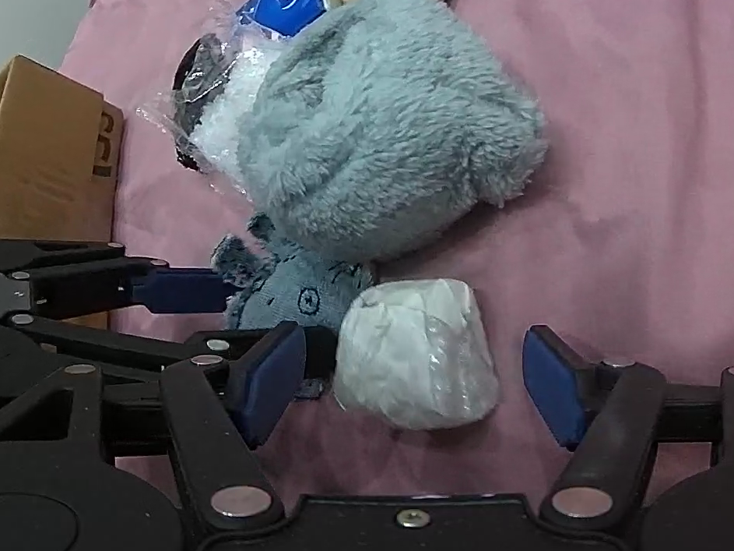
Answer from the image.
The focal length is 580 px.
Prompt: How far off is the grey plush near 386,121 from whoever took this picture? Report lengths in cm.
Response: 16 centimetres

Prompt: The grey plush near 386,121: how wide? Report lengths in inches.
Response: 3 inches

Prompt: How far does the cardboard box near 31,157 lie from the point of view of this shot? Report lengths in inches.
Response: 12 inches

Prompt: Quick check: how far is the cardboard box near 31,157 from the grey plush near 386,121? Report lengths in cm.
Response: 27 centimetres

